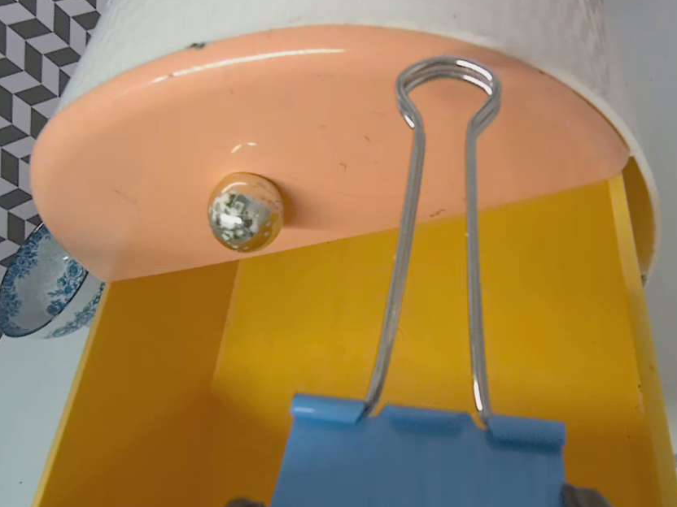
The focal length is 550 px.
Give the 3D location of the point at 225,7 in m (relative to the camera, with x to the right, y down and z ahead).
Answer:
(-0.028, -0.058, 0.134)

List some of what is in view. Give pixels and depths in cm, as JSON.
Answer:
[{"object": "blue binder clip", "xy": [418, 500], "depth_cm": 8.2}]

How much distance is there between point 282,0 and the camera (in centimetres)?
12.9

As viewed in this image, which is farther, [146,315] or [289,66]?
[146,315]

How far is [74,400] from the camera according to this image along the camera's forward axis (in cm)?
22.8

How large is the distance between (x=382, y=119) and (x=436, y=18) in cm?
2.7

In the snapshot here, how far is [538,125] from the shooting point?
5.40 inches

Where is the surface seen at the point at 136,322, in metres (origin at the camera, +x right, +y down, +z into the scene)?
(-0.089, 0.028, 0.254)

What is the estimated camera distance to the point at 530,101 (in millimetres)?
132

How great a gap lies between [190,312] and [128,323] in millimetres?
35

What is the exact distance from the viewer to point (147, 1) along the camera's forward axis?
5.94 inches

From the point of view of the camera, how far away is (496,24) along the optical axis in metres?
0.126

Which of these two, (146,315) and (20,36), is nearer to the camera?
(146,315)

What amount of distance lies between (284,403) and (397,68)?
0.175 m

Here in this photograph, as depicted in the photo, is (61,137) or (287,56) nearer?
(287,56)

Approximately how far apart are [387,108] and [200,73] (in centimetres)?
4.7

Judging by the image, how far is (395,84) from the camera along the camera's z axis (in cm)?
12.5

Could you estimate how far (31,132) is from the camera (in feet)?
1.986
